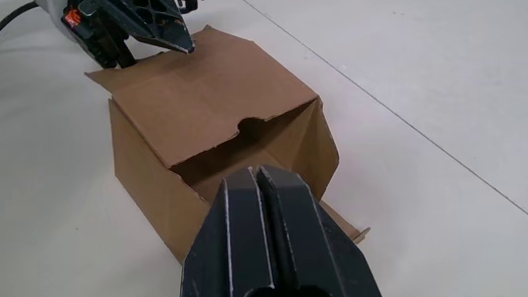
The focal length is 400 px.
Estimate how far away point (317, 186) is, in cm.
25.6
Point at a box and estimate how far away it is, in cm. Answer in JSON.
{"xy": [196, 117], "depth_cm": 21.7}
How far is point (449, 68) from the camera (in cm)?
40.1
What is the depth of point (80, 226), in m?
0.249
